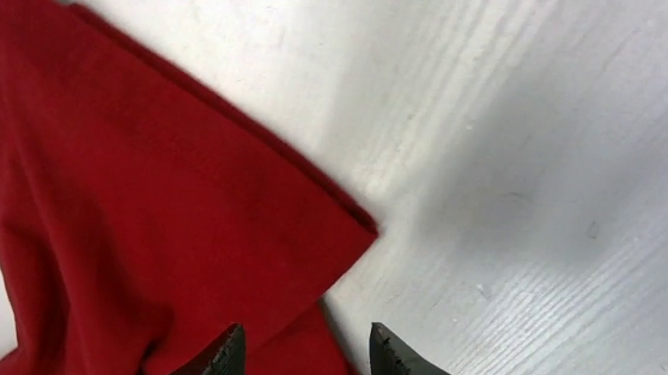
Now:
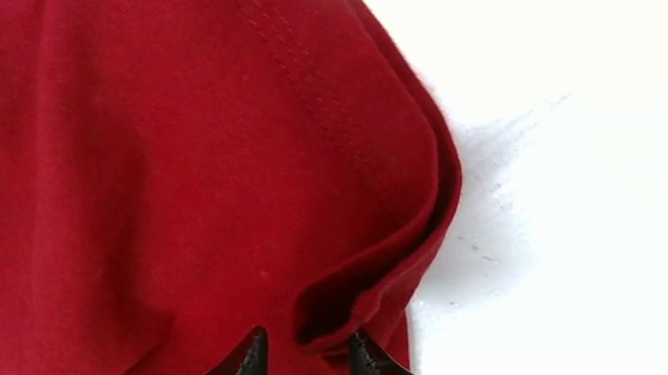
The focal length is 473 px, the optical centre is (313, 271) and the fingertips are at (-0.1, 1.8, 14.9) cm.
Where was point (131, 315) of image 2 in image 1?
[133, 309]
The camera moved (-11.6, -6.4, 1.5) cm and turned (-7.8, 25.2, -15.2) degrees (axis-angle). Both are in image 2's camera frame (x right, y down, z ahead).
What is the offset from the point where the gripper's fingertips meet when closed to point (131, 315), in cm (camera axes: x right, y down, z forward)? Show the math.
Same point in image 1: (133, 309)
Lens distortion: small
Corrected for the turn = (133, 309) rotated by (7.8, -25.2, 15.2) degrees = (-173, 146)
Disparity in x = -173 - 131 = -304 px
Pixels from centre = -173 - 313 = -486 px
Depth = (focal length * move right - pixels from centre * move ahead) / disparity = (473 * (-11.6) - (-486) * 1.5) / (-304) = (-5486.8 - (-729)) / (-304) = -4757.8 / (-304) = 15.7 cm
Right of the camera = (x - centre x) * depth / focal length = (131 - 313) * 15.7 / 473 = -6.0 cm
Down from the camera = (y - centre y) * depth / focal length = (315 - 271) * 15.7 / 473 = 1.5 cm
From the fingertips = (right, down, depth) - fingertips = (-6.0, 1.5, 15.7) - (-0.1, 1.8, 14.9) = (-5.9, -0.3, 0.8) cm
Would the fingertips close on that exact spot? no
